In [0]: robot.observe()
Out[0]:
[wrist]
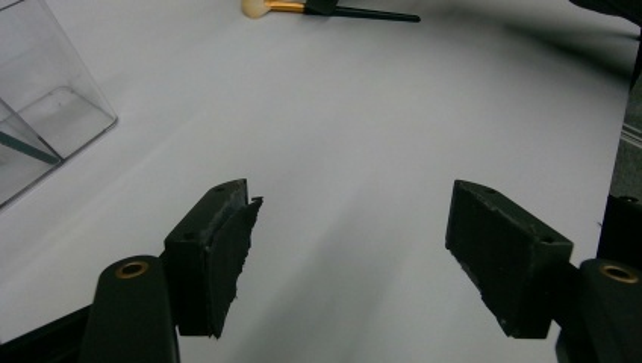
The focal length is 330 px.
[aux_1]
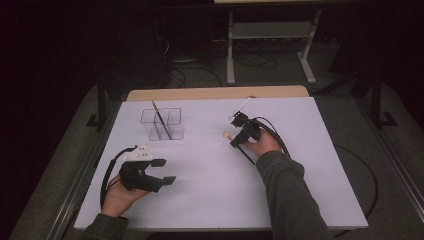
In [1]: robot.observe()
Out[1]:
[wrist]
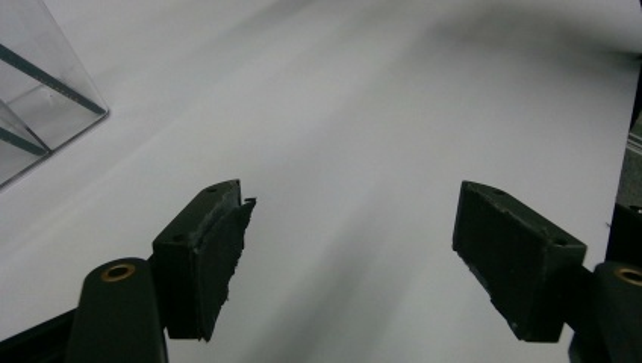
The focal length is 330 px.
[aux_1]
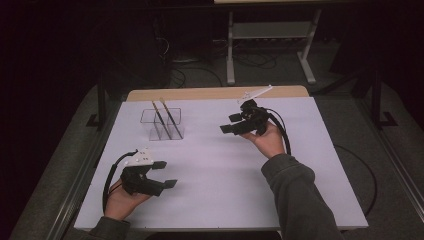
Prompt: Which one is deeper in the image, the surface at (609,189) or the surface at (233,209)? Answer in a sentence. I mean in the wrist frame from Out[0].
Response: Checking the surface at (233,209) against the surface at (609,189), the farther from the camera turns out to be the surface at (609,189).

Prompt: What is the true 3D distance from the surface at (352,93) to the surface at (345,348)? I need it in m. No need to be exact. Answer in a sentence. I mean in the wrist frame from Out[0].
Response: The surface at (345,348) lies at a distance from the surface at (352,93) of about 0.18 m.

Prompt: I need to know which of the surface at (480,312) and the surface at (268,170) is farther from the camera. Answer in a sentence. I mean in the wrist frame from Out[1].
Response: In terms of distance to the camera, between the surface at (480,312) and the surface at (268,170) the larger belongs to the surface at (268,170).

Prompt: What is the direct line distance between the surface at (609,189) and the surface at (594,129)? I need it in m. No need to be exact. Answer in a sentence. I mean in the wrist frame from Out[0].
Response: The real-world distance between the surface at (609,189) and the surface at (594,129) is approximately 0.06 m.

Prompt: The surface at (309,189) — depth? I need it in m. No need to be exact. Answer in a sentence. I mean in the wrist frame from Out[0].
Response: In camera coordinates, the surface at (309,189) has a depth of 0.20 m.

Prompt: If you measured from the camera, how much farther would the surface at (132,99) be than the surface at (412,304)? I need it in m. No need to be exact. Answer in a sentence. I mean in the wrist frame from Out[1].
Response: The camera's distance to the surface at (132,99) is greater than its distance to the surface at (412,304) by 0.06 m.

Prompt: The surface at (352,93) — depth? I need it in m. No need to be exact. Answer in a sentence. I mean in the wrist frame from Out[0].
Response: The distance from the camera to the surface at (352,93) is 0.25 m.

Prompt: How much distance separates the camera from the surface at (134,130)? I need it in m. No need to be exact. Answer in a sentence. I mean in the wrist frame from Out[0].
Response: The camera depth at the surface at (134,130) is 0.22 m.

